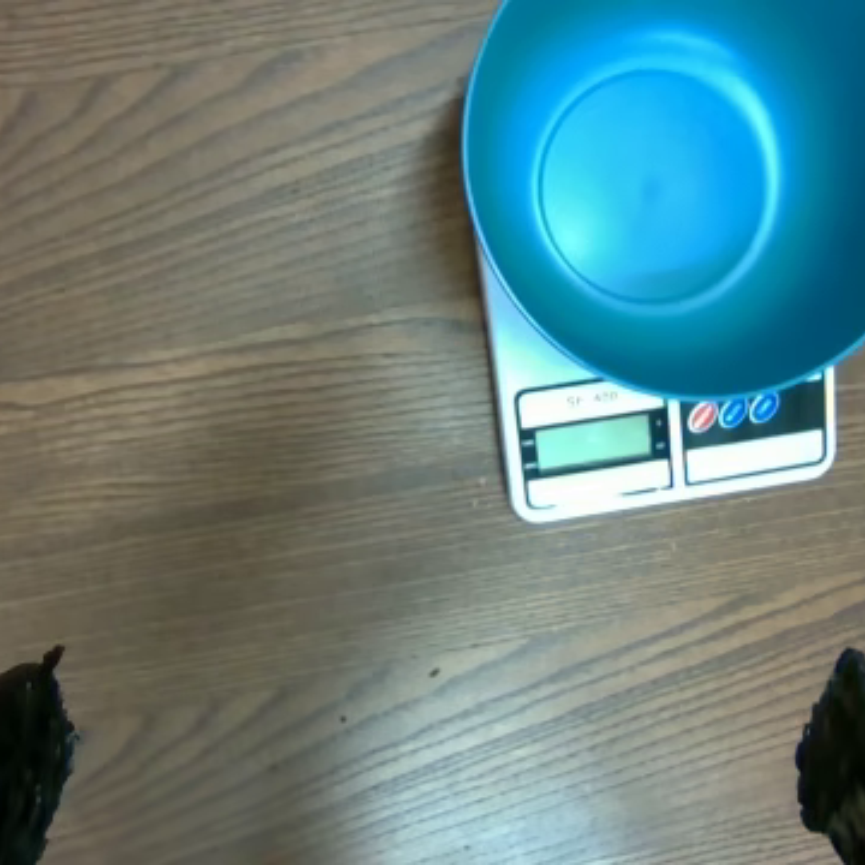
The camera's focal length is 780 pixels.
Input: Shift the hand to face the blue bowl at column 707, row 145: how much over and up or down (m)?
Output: Jog 0.105 metres to the right and 0.038 metres up.
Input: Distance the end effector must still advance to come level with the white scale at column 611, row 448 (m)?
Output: Still 0.241 metres.
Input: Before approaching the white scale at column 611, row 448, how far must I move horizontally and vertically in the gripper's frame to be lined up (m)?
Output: The alignment correction needed for the white scale at column 611, row 448 in the gripper's frame is 0.071 metres to the right and 0.088 metres down.
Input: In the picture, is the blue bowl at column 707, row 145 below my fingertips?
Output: No.
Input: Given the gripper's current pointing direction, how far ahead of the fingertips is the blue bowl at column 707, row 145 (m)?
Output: It's 0.271 metres.
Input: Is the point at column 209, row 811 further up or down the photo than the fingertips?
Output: In the photo, the point at column 209, row 811 appears further down.
